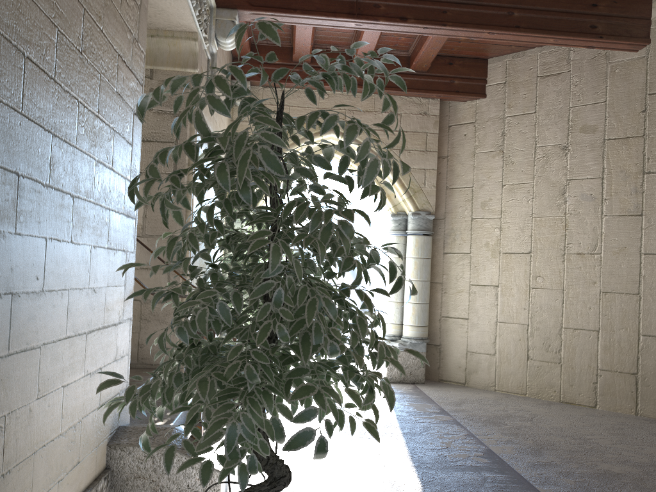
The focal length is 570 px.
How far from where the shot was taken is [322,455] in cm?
116

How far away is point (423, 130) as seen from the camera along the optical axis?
230 inches

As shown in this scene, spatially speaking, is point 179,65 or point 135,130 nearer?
point 135,130

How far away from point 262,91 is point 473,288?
292 cm

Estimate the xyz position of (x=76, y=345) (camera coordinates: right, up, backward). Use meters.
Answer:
(-0.76, -0.22, -1.71)

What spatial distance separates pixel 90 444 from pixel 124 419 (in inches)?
16.1

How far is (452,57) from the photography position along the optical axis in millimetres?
5727

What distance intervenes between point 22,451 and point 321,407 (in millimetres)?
767

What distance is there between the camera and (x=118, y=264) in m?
2.09

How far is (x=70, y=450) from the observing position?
170cm

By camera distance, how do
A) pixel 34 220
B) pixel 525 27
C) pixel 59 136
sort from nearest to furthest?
pixel 34 220
pixel 59 136
pixel 525 27

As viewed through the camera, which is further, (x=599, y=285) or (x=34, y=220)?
(x=599, y=285)

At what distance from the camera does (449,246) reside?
596 cm

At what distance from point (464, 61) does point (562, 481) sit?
422 cm

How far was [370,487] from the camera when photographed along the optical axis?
2824 millimetres

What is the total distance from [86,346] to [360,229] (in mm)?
6054

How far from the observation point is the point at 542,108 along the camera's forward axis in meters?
5.38

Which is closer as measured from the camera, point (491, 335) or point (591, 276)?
point (591, 276)

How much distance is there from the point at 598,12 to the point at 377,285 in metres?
4.23

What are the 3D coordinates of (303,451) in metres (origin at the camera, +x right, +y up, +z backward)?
(-0.15, -1.06, -3.36)

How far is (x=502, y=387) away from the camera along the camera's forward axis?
552 cm

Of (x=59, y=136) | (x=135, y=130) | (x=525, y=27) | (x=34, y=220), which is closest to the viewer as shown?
(x=34, y=220)

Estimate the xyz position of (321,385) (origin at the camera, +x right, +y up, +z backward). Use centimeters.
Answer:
(-1, -25, -126)
